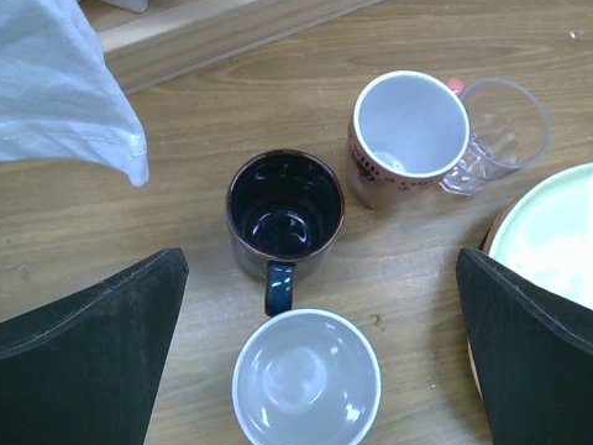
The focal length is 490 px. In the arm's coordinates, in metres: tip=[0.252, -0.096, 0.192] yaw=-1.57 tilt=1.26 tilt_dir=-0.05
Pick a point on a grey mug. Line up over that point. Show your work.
Grey mug: pixel (308, 387)
Going straight down, the gripper lands at: (299, 309)
Gap right in the picture ~ 0.012 m
Gap up in the picture ~ -0.034 m
Picture right, in the arm's axes = (cos(yaw), sin(yaw)) = (cos(-1.57), sin(-1.57)) = (0.001, -1.000)
Picture up, in the arm's axes = (-sin(yaw), cos(yaw)) = (1.000, 0.001)
Move = gap right * picture right + gap up * picture up = 0.012 * (0.001, -1.000) + (-0.034) * (1.000, 0.001) = (-0.034, -0.012) m
New position = tip + move = (0.252, -0.096) + (-0.034, -0.012) = (0.218, -0.108) m
Distance to move = sqrt((-0.034)**2 + (-0.012)**2) = 0.036 m
Already lined up (within 0.02 m)? 0.036 >= 0.02, so no
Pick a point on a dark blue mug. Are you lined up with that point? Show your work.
Dark blue mug: pixel (285, 209)
Going straight down, the gripper lands at: (299, 309)
Gap right in the picture ~ -0.006 m
Gap up in the picture ~ 0.076 m
Picture right, in the arm's axes = (cos(yaw), sin(yaw)) = (cos(-1.57), sin(-1.57)) = (0.001, -1.000)
Picture up, in the arm's axes = (-sin(yaw), cos(yaw)) = (1.000, 0.001)
Move = gap right * picture right + gap up * picture up = -0.006 * (0.001, -1.000) + 0.076 * (1.000, 0.001) = (0.076, 0.006) m
New position = tip + move = (0.252, -0.096) + (0.076, 0.006) = (0.328, -0.090) m
Distance to move = sqrt(0.076**2 + 0.006**2) = 0.076 m
Lined up (within 0.02 m)? 0.076 >= 0.02, so no
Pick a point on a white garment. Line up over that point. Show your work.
White garment: pixel (29, 59)
Going straight down, the gripper lands at: (299, 309)
Gap right in the picture ~ -0.084 m
Gap up in the picture ~ 0.047 m
Picture right, in the arm's axes = (cos(yaw), sin(yaw)) = (cos(-1.57), sin(-1.57)) = (0.001, -1.000)
Picture up, in the arm's axes = (-sin(yaw), cos(yaw)) = (1.000, 0.001)
Move = gap right * picture right + gap up * picture up = -0.084 * (0.001, -1.000) + 0.047 * (1.000, 0.001) = (0.047, 0.084) m
New position = tip + move = (0.252, -0.096) + (0.047, 0.084) = (0.299, -0.012) m
Distance to move = sqrt(0.047**2 + 0.084**2) = 0.096 m
Already lined up (within 0.02 m)? 0.096 >= 0.02, so no
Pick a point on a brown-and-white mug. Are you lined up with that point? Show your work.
Brown-and-white mug: pixel (408, 135)
Going straight down, the gripper lands at: (299, 309)
Gap right in the picture ~ 0.074 m
Gap up in the picture ~ 0.126 m
Picture right, in the arm's axes = (cos(yaw), sin(yaw)) = (cos(-1.57), sin(-1.57)) = (0.001, -1.000)
Picture up, in the arm's axes = (-sin(yaw), cos(yaw)) = (1.000, 0.001)
Move = gap right * picture right + gap up * picture up = 0.074 * (0.001, -1.000) + 0.126 * (1.000, 0.001) = (0.126, -0.074) m
New position = tip + move = (0.252, -0.096) + (0.126, -0.074) = (0.378, -0.170) m
Distance to move = sqrt(0.126**2 + (-0.074)**2) = 0.146 m
Lined up (within 0.02 m)? 0.146 >= 0.02, so no
